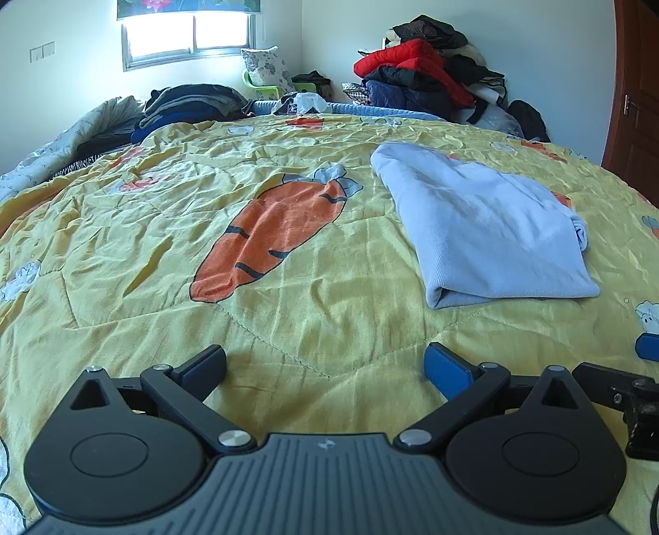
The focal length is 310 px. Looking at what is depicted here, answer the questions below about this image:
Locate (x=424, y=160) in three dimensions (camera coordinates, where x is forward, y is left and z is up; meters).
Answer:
(0.317, -0.111, 0.127)

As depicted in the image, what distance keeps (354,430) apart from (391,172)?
0.23 m

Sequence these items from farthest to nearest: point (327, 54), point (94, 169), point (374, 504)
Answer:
point (327, 54) → point (94, 169) → point (374, 504)

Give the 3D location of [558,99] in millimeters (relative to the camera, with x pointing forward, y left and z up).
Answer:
(1331, -1524, 1143)

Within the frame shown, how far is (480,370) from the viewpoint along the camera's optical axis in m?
0.09

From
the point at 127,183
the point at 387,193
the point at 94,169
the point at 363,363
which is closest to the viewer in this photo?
the point at 363,363

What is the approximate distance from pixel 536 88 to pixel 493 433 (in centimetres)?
228.2

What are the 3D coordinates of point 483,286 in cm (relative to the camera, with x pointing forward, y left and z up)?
(16.6, -9.4, -0.7)

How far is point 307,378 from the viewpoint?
0.14 meters

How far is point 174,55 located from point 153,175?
200.7 cm

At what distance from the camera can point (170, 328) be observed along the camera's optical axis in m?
0.16

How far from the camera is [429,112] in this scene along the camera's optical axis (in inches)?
53.46

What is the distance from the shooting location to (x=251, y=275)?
196mm

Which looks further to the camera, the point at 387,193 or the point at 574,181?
the point at 574,181

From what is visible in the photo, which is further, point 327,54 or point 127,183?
point 327,54

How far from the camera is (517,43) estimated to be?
1.29m

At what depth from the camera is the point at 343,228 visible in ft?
0.82

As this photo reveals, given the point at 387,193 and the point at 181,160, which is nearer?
the point at 387,193

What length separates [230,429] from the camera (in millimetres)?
62

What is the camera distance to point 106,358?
0.456ft

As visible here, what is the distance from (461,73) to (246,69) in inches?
57.83

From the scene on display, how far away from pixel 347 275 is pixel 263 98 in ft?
6.88

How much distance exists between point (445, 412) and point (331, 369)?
81 millimetres
